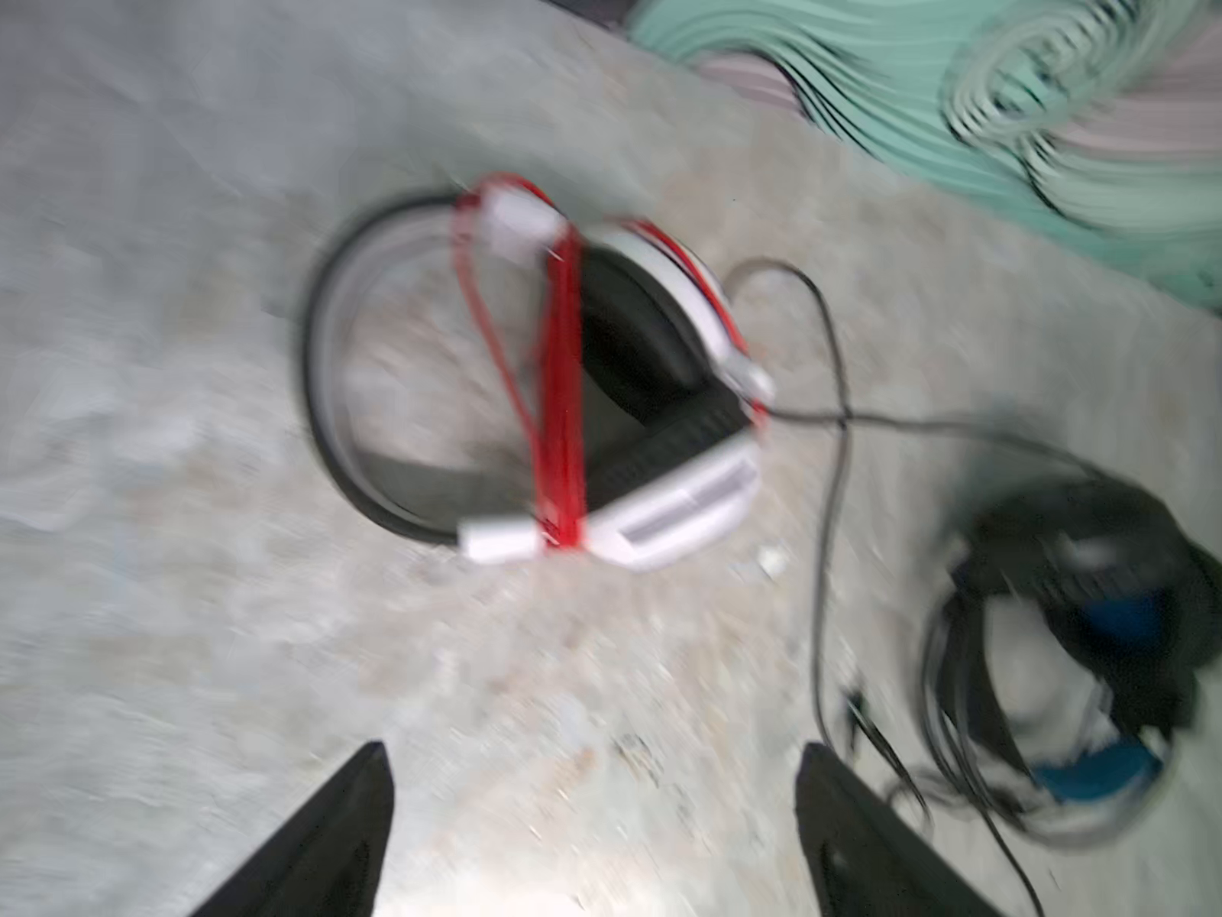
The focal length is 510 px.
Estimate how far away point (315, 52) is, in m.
0.283
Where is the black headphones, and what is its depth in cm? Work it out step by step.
Position in the image: (1084, 545)
Endpoints: (992, 807), (1144, 490)
Apparent size = √((1144 - 992)² + (807 - 490)²) = 352 px
True size ≈ 21.8 cm
Distance from the camera = focal length · true size / apparent size = 510 · 21.8 / 352 = 31.6 cm
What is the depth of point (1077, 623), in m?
0.378
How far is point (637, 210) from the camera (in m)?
0.334
